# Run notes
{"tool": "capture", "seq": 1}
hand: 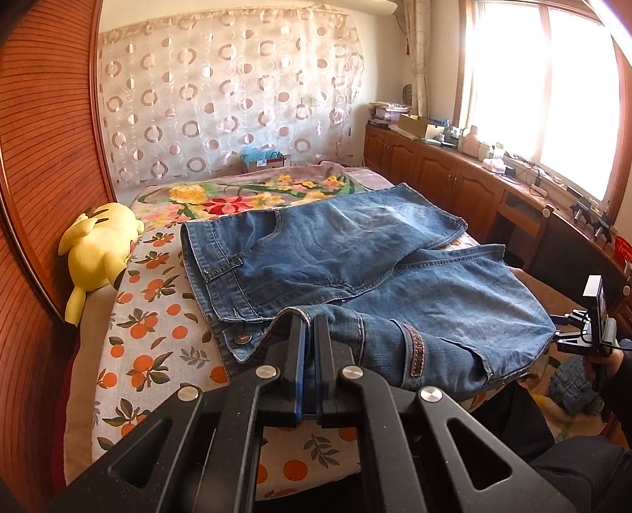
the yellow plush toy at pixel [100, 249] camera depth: 487 millimetres
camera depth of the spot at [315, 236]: 394 millimetres
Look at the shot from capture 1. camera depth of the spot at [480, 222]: 1287 millimetres
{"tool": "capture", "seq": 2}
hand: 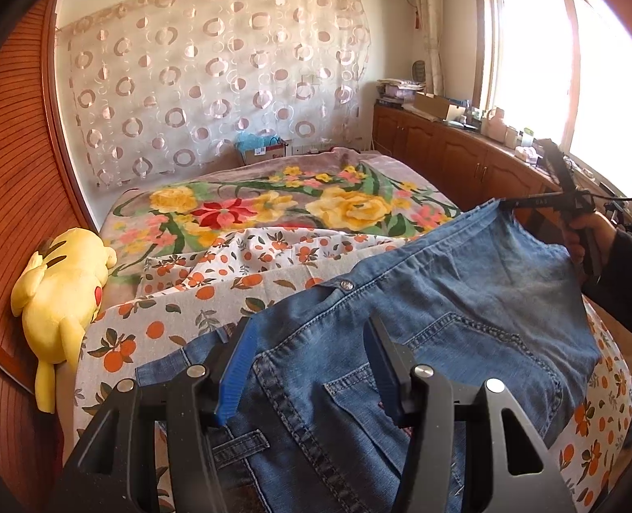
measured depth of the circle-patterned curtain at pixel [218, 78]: 1267 millimetres
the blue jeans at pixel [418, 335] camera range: 180 millimetres
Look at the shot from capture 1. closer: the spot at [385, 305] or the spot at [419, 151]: the spot at [385, 305]
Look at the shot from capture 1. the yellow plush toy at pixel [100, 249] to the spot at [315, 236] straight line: 578 millimetres
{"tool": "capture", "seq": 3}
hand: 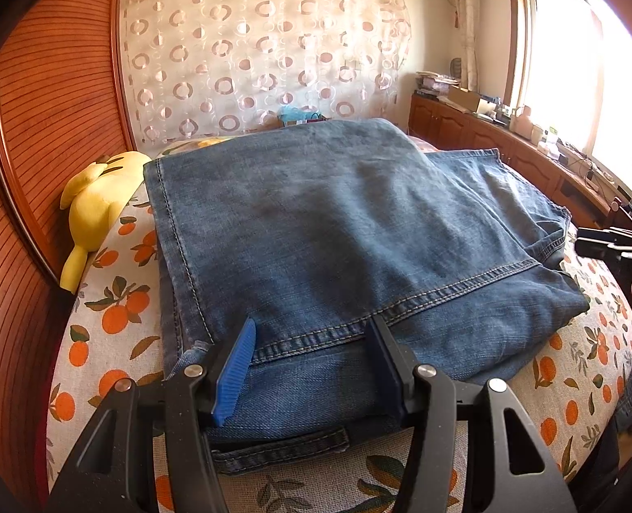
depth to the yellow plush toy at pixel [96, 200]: 381 millimetres
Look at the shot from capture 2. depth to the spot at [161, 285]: 477 millimetres
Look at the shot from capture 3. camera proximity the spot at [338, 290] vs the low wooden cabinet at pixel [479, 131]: the spot at [338, 290]
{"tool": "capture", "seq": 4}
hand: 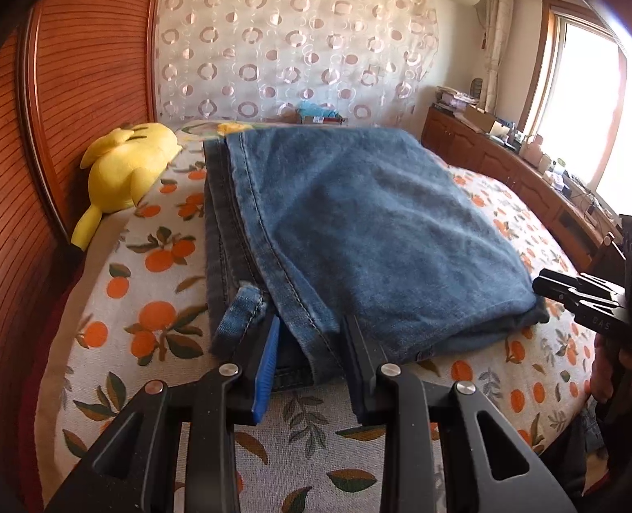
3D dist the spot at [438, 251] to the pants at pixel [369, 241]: 53 millimetres
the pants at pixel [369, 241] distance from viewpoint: 164 millimetres
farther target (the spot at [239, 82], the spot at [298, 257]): the spot at [239, 82]
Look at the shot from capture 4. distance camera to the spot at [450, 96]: 1551 millimetres
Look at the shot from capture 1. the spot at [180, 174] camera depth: 1773 millimetres
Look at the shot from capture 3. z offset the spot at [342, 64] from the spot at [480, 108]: 289 millimetres
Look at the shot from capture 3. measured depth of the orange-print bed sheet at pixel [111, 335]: 118 millimetres
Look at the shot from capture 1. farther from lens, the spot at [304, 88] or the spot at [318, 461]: the spot at [304, 88]
